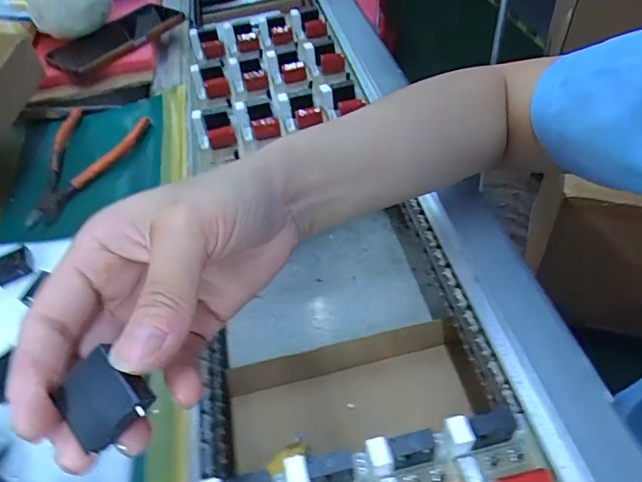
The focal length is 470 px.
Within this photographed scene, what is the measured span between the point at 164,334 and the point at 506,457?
205mm

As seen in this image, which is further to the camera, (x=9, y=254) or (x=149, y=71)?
(x=149, y=71)

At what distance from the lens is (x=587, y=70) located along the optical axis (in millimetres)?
264

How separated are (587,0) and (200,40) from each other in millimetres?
581

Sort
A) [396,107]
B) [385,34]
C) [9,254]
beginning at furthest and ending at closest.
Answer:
[385,34] > [9,254] > [396,107]

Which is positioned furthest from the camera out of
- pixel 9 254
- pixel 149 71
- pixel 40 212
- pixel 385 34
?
pixel 385 34

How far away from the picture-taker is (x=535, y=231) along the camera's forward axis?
0.721m

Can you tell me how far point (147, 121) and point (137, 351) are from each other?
0.395 m

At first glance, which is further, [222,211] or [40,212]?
[40,212]

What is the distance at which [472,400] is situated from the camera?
15.10 inches

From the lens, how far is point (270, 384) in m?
0.406

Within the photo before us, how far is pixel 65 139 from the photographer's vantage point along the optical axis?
501mm

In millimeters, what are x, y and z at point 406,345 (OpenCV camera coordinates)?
(75, 91, 410)

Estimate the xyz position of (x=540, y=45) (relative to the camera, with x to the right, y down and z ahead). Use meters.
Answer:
(1.114, -0.989, 2.377)

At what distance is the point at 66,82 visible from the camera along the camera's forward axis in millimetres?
573

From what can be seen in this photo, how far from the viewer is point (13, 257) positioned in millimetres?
355

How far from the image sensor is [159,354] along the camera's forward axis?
15.6 cm

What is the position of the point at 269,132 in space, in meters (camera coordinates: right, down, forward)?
(-0.053, -0.110, 0.478)

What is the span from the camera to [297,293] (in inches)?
18.81

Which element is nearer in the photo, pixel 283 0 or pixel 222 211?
pixel 222 211

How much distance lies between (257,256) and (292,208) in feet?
0.089

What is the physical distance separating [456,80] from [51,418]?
0.987 feet
